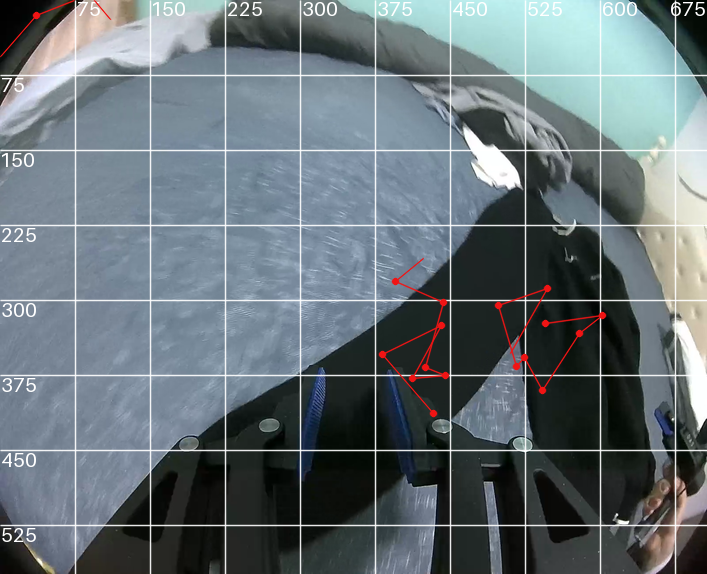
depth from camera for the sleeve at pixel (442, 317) 218 millimeters
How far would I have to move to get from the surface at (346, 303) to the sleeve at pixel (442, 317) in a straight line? 81 millimeters
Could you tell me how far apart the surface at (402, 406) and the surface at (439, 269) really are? 185 millimeters
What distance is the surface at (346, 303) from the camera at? 203 millimeters
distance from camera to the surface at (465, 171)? 381 millimeters
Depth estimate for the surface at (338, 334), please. 190 millimeters
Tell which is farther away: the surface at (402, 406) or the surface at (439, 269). The surface at (439, 269)
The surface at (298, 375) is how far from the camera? 167 millimeters
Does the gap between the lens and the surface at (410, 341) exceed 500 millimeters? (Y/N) N
